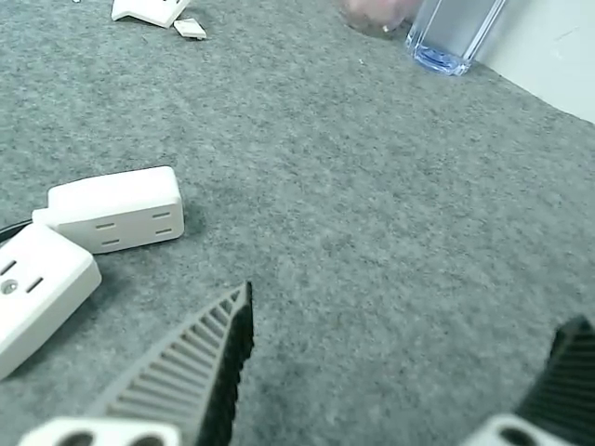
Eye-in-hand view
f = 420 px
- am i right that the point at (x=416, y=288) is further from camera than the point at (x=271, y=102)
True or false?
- false
